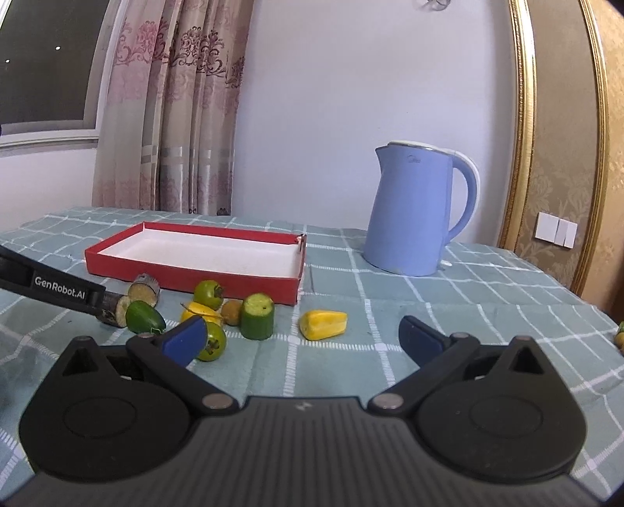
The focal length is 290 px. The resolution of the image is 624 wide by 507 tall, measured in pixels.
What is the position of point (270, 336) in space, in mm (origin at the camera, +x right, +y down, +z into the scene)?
(-32, 91, 283)

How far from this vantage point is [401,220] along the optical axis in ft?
1.57

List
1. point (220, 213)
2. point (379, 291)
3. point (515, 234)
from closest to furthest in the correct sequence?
point (379, 291) < point (515, 234) < point (220, 213)

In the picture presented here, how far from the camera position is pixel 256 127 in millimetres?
1342

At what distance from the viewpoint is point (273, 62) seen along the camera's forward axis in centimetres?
122.4

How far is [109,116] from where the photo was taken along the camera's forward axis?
816 millimetres

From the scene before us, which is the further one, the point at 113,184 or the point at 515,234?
the point at 113,184

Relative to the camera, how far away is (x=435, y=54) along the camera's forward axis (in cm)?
88.2

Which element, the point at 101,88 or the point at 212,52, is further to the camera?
the point at 212,52

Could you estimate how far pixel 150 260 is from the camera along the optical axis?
0.42m

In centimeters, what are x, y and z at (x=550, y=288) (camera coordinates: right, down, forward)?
(56.7, 9.4, 47.6)

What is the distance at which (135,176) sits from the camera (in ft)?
2.97

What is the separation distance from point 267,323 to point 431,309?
234 mm

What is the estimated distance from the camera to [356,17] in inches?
39.10

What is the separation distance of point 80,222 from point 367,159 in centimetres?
108.4

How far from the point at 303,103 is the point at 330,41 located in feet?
1.10

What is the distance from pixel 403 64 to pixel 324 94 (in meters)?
0.39

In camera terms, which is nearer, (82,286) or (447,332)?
(82,286)

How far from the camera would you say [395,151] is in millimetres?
468

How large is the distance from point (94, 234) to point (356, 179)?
1.04m

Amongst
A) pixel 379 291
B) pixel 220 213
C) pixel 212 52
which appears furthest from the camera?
pixel 220 213

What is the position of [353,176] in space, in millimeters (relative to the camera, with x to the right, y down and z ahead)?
(228, -310, 1238)

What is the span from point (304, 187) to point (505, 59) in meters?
1.08
